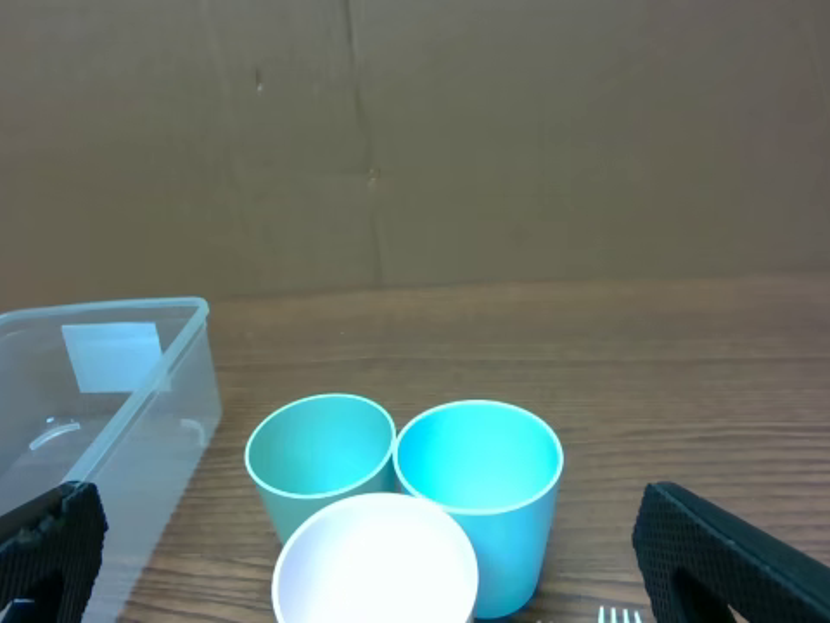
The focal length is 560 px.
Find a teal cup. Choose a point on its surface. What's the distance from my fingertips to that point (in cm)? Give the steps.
Where the fingertips would meet: pixel (360, 515), depth ≈ 9.5 cm
Teal cup: pixel (479, 450), depth ≈ 29.5 cm
Ahead = object depth − fingertip depth = 29.5 − 9.5 = 20.0 cm
Right of the fingertips ≈ 6.2 cm
Down from the fingertips ≈ 4.0 cm
Total distance = √(ahead² + right² + down²) = √(20.0² + 6.2² + 4.0²) = 21.3 cm
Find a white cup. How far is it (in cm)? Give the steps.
Position in the image: (376, 565)
Edges: (279, 558), (474, 558)
Apparent size = 474 − 279 = 195 px
Real size ≈ 7.4 cm
Depth = focal length × real size ÷ apparent size = 560 × 7.4 ÷ 195 = 21.3 cm
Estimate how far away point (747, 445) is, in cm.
35.3
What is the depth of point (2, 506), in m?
0.392
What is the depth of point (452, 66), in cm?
52.2
